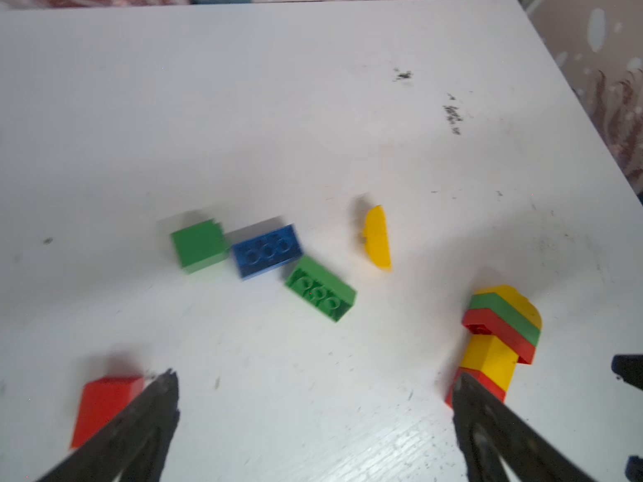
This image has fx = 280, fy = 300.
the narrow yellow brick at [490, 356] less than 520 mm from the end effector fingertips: yes
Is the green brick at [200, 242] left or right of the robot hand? left
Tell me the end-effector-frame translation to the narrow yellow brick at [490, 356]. right 179 mm, down 147 mm and forward 134 mm
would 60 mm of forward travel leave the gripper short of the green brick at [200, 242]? yes
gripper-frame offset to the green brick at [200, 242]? left 99 mm, down 34 mm and forward 152 mm
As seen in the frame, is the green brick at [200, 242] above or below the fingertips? above
